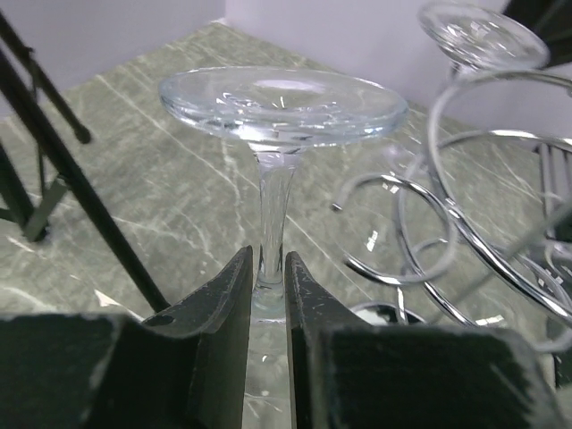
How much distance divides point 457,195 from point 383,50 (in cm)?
33.6

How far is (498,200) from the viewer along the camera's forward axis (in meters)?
0.521

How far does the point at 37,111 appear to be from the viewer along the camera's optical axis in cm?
19.6

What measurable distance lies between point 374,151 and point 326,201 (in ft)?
0.468

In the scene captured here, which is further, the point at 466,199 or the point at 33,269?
the point at 466,199

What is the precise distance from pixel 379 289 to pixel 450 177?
260 millimetres

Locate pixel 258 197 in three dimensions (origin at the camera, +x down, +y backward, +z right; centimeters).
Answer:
(-2.4, -43.6, -3.2)

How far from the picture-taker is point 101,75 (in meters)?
0.547

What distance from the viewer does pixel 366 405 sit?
0.096 ft

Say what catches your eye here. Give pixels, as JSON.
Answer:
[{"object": "clear wine glass", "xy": [281, 103]}, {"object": "chrome wine glass rack", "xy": [465, 223]}]

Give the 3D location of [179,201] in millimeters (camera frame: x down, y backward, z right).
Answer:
(-18, -409, -124)

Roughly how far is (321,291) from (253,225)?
1.023ft

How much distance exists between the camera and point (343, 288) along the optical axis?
1.224 ft

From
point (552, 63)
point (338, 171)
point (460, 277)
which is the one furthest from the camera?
point (338, 171)

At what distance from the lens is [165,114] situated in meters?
0.510

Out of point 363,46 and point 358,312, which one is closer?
point 358,312

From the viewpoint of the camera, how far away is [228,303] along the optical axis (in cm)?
8.8

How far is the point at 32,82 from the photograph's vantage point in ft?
0.990
